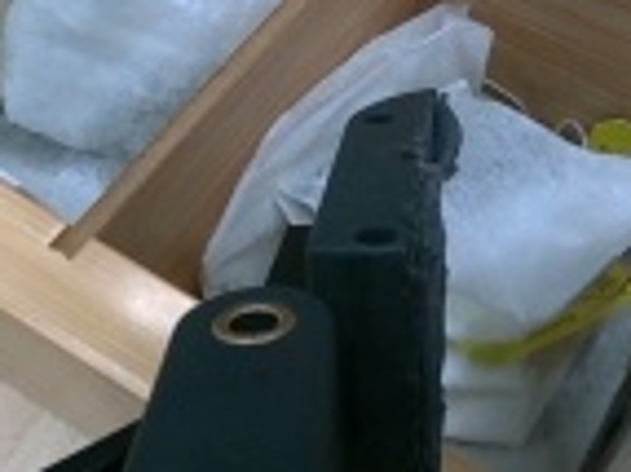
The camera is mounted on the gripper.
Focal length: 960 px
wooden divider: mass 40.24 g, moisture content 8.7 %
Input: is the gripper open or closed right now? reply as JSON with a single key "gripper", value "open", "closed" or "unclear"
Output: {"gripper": "unclear"}
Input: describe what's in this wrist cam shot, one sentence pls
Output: Black gripper parts are in front of a light wooden box or drawer with a divider, which holds white, translucent-looking bags or wrapped items and some yellow-green pieces.
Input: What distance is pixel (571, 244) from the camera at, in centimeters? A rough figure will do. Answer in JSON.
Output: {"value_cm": 12}
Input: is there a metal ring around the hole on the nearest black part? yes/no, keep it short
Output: Yes, a brass-coloured one.
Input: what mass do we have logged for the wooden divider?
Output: The wooden divider's mass is logged as 40.24 g.
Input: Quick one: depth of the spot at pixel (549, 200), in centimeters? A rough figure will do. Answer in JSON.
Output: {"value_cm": 12}
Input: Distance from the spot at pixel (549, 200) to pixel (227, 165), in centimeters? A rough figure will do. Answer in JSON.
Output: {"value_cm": 4}
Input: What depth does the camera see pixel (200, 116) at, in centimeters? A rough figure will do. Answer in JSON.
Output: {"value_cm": 12}
